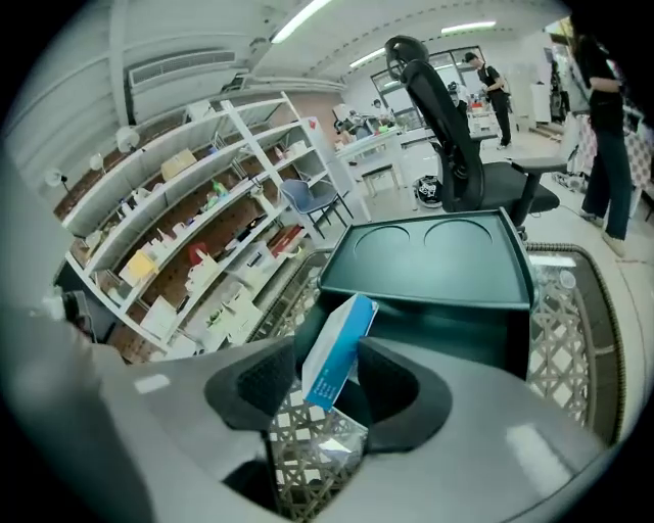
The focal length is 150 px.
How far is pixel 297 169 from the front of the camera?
2.48m

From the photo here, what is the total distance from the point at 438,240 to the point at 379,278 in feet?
0.29

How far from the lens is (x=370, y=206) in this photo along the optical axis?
6.374 ft

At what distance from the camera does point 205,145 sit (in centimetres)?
138.9

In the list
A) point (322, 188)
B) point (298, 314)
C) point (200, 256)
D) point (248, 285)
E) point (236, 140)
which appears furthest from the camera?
point (322, 188)

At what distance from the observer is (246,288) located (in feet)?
4.89

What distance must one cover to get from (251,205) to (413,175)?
2.53 meters

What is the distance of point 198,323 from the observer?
144.2 centimetres

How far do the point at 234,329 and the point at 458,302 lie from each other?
1589mm

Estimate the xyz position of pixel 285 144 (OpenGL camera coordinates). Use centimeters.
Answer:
(-67.8, 197.7, -217.8)

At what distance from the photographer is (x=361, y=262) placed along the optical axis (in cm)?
20.9

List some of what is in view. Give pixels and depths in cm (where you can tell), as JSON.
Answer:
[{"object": "package", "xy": [339, 342]}, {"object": "container", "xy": [440, 270], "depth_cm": 14.0}]

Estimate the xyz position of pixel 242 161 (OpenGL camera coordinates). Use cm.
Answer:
(-118.2, 142.2, -180.3)

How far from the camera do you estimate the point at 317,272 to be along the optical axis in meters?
0.38

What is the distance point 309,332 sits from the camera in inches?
7.64

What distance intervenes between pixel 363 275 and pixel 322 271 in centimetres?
6.0

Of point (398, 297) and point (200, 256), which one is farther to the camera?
point (200, 256)

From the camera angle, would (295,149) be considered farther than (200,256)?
Yes
